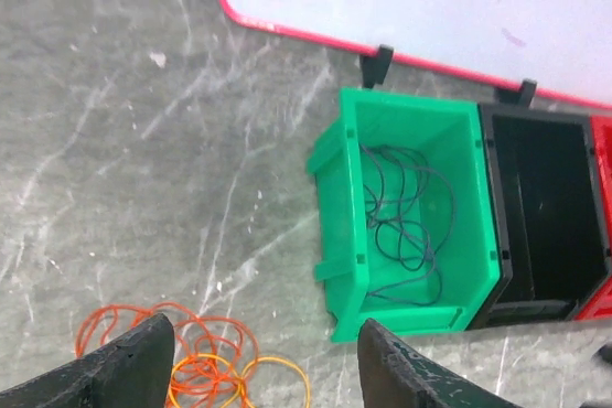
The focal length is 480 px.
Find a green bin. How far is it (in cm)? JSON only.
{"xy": [427, 126], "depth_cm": 38.9}
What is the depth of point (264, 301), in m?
0.38
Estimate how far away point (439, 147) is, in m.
0.40
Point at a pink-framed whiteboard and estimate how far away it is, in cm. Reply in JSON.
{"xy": [582, 46], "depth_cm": 43.8}
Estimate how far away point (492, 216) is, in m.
0.37
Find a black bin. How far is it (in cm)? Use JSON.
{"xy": [556, 264], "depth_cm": 44.0}
